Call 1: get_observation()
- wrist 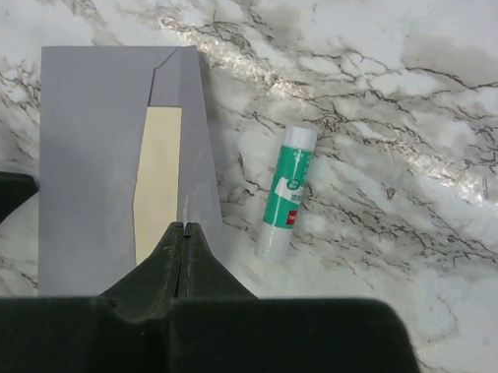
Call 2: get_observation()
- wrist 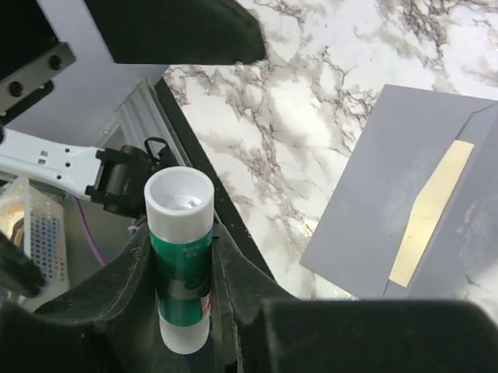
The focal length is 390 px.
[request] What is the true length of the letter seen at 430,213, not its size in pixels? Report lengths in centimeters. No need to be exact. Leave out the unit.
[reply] 15
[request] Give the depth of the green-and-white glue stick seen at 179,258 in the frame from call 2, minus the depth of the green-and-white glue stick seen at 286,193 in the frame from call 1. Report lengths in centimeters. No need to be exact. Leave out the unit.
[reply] -11
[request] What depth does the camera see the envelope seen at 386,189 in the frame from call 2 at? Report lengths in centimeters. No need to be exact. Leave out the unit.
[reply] 39
